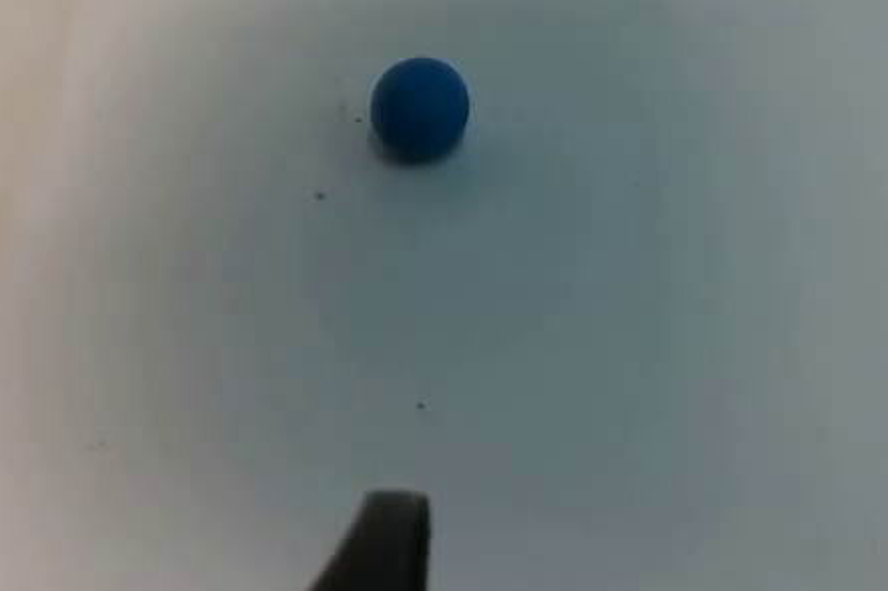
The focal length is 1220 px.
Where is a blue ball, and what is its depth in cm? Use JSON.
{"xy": [419, 97], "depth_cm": 50.2}
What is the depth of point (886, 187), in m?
0.498
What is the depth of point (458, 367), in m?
0.452
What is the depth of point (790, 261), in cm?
47.6
